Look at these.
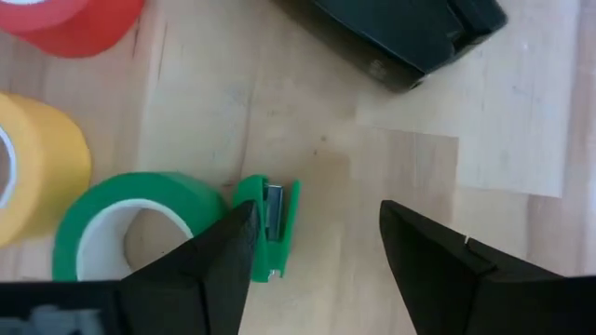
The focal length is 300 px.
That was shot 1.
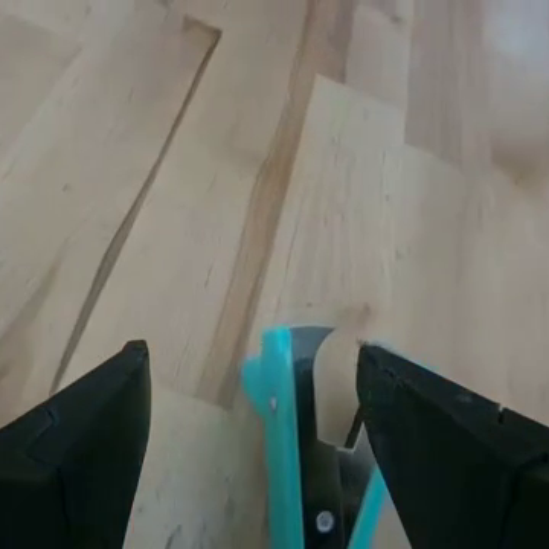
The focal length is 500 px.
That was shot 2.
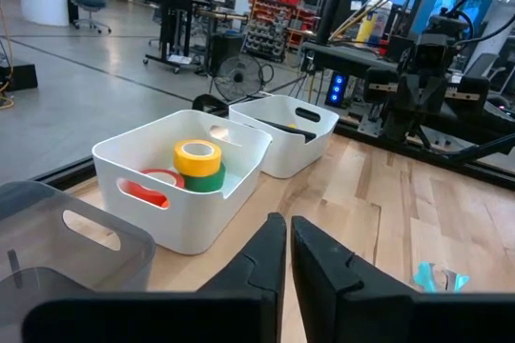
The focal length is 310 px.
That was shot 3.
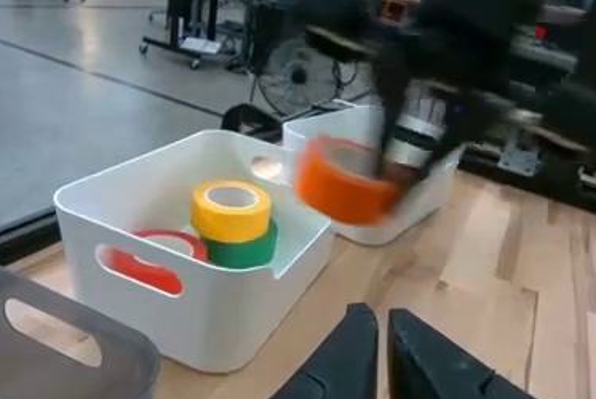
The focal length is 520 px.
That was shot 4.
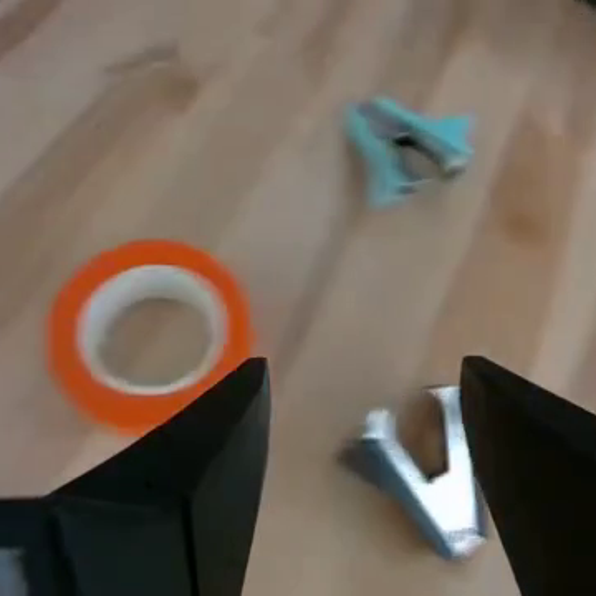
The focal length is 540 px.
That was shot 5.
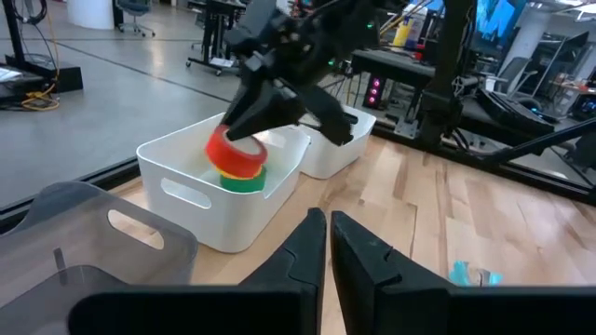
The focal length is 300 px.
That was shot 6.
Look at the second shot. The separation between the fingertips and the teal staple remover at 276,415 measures three centimetres.
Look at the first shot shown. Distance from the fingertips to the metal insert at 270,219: two centimetres.
